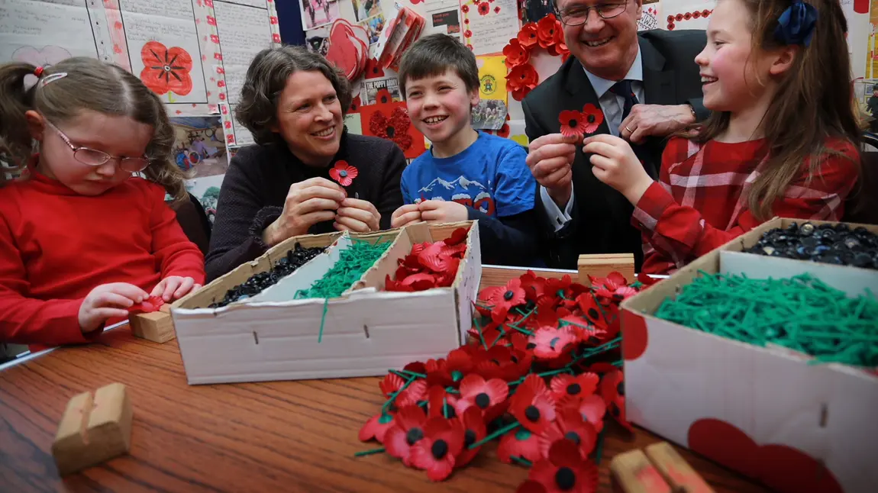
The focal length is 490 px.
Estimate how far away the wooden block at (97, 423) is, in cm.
58.1
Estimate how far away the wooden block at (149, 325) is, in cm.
95.8
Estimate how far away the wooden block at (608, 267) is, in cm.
93.7
